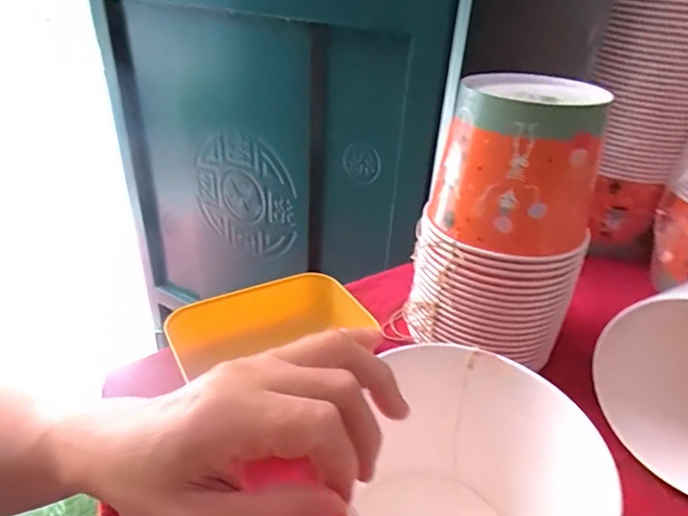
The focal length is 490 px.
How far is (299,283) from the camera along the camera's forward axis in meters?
0.560

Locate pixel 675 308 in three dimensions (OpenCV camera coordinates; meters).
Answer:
(0.335, 0.051, 0.490)

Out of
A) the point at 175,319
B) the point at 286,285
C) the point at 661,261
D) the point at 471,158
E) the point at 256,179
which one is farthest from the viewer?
the point at 256,179

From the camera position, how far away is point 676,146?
2.029 ft

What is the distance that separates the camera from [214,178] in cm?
99.7

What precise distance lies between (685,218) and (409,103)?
0.389 meters

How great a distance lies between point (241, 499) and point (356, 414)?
5.8cm

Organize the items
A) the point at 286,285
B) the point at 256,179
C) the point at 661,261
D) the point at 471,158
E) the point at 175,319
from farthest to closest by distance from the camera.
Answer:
the point at 256,179
the point at 661,261
the point at 286,285
the point at 175,319
the point at 471,158

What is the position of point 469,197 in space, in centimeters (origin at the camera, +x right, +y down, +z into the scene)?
(11.6, -5.5, 44.7)

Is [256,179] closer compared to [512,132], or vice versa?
[512,132]

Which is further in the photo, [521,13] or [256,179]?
[256,179]

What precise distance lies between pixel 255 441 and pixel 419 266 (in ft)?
1.222

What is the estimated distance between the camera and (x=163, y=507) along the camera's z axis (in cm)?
18.7

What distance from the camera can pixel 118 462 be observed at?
0.668 ft

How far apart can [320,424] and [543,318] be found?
39.0 centimetres

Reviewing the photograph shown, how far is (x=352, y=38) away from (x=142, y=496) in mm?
666

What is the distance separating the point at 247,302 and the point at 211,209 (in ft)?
1.901

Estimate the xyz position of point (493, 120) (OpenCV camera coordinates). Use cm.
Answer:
(12.8, -11.7, 41.4)

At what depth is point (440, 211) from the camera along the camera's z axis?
0.498 meters

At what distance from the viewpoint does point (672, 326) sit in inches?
19.18

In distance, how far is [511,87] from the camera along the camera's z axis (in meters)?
0.479

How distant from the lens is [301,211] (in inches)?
35.17

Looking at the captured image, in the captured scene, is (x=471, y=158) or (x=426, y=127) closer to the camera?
(x=471, y=158)
